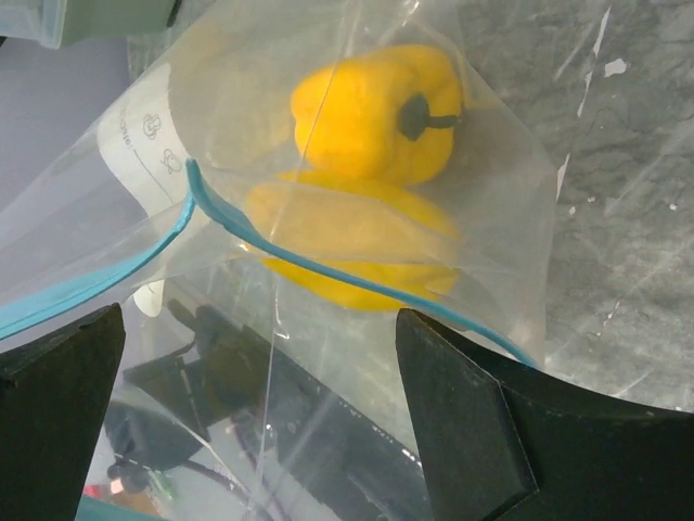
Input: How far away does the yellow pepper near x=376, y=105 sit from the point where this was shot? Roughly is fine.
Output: Approx. 21 centimetres
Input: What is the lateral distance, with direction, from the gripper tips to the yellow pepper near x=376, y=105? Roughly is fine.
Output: 5 centimetres to the right
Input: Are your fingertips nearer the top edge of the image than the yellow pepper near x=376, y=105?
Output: No
